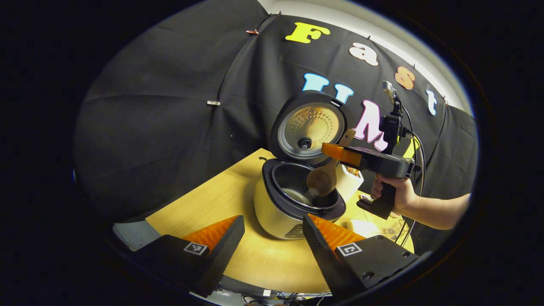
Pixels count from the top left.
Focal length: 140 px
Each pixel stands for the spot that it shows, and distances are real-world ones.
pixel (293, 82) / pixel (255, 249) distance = 92.0 centimetres
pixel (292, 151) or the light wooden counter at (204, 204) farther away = pixel (292, 151)
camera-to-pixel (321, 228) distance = 10.8 centimetres
